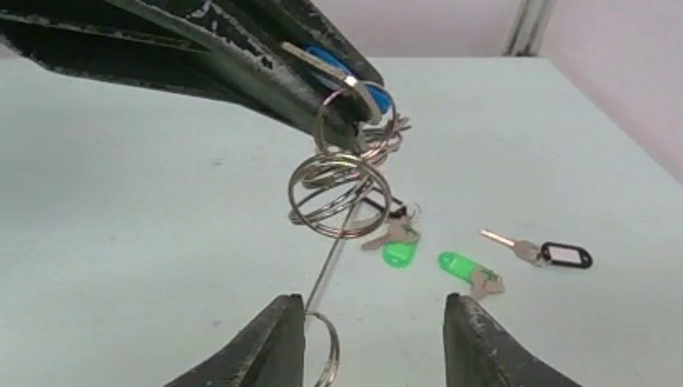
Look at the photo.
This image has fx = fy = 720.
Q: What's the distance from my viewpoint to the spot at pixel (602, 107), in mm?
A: That's 827 mm.
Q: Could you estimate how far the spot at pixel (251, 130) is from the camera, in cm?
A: It's about 64.3 cm away.
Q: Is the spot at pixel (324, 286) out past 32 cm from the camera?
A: Yep
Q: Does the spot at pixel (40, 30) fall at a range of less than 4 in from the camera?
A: Nope
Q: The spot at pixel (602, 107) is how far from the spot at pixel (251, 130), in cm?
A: 42.6 cm
